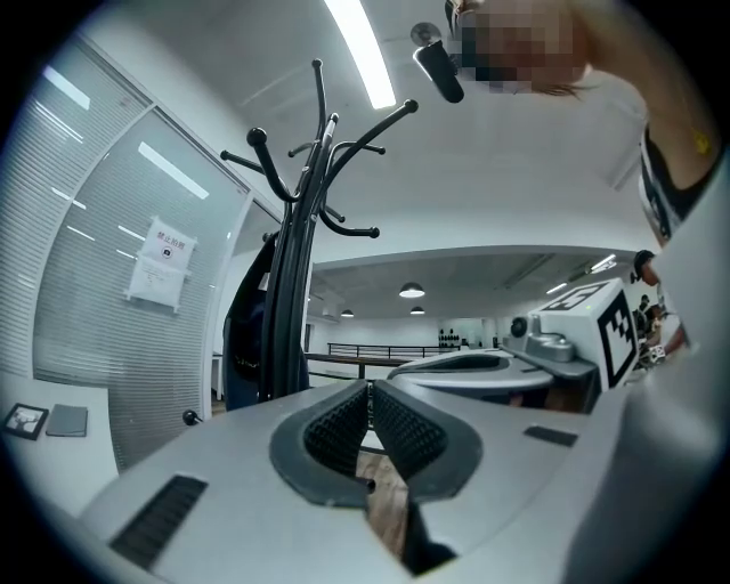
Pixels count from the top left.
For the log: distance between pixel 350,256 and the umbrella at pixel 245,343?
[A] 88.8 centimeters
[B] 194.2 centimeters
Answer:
B
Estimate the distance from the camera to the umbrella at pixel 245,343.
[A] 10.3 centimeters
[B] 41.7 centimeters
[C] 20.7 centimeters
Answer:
C
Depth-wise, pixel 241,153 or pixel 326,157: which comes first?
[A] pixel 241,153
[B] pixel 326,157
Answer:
B
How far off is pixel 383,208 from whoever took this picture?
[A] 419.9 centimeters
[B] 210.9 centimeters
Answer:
B
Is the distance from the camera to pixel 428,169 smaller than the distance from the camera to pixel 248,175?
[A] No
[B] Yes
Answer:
A
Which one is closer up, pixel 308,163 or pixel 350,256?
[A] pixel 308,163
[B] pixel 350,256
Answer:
A
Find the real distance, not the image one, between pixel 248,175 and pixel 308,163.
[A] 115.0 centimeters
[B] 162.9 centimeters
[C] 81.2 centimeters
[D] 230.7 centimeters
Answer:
B
